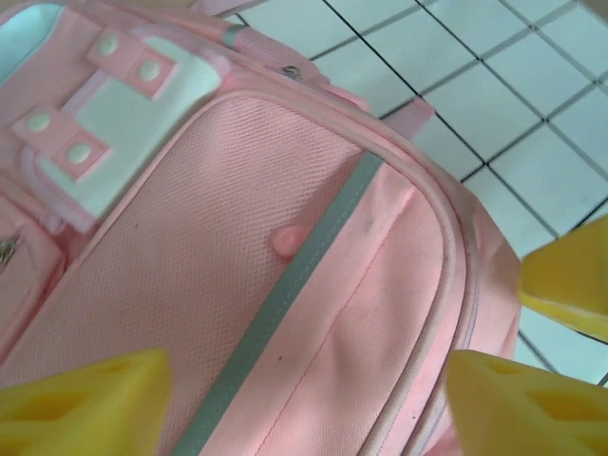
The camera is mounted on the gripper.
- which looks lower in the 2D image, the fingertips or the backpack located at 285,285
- The fingertips are lower in the 2D image.
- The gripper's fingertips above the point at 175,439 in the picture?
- Yes.
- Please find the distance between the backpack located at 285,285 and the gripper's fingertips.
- Looks like 2.4in.
